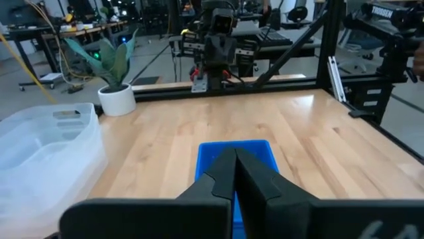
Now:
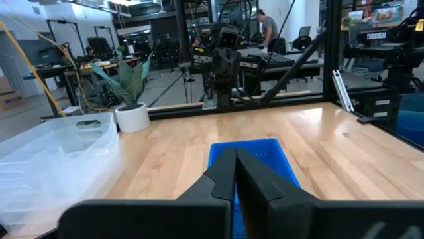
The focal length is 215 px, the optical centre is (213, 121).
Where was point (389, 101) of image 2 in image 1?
[380, 90]
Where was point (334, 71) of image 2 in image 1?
[330, 57]
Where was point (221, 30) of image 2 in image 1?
[214, 13]
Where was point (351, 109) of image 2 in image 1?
[343, 100]
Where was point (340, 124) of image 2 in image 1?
[331, 117]
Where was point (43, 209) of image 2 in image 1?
[19, 215]
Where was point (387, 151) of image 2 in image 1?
[375, 151]
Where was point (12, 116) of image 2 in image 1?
out of view
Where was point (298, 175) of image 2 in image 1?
[287, 176]
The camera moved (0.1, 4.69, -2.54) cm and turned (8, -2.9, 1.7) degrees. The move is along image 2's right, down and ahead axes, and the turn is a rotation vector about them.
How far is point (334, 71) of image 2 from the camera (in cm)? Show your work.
In image 1: (330, 57)
Lens distortion: small
Without the rotation = (330, 57) rotated by (-8, 2.9, -1.7) degrees = (339, 84)
Disparity in y = 84 - 71 = 13 px
Pixels from centre = 84 - 121 = -37 px
Depth = (focal length * move down - pixels from centre * move ahead) / disparity = (215 * 4.69 - (-37) * (-2.54)) / 13 = (1008.35 - 93.98) / 13 = 914.37 / 13 = 70.3 cm
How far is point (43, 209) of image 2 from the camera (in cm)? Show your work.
In image 1: (19, 215)
Lens distortion: small
Without the rotation = (19, 215) rotated by (-8, 2.9, -1.7) degrees = (28, 254)
Disparity in y = 254 - 209 = 45 px
Pixels from centre = 254 - 121 = 133 px
Depth = (focal length * move down - pixels from centre * move ahead) / disparity = (215 * 4.69 - 133 * (-2.54)) / 45 = (1008.35 - (-337.82)) / 45 = 1346.17 / 45 = 29.9 cm
